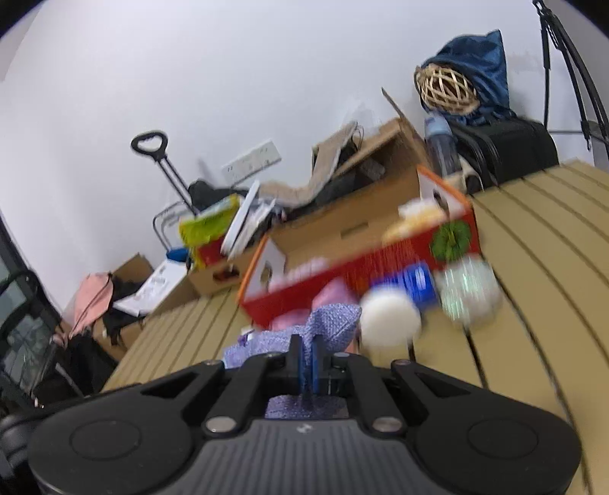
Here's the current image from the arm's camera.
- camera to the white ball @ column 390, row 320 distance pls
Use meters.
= 0.261
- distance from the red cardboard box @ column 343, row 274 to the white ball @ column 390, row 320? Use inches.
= 3.6
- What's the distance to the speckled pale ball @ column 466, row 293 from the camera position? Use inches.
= 9.1
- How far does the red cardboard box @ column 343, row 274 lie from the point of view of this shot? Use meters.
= 0.331
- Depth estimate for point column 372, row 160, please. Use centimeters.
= 63.4
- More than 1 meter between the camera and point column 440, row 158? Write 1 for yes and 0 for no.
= 0
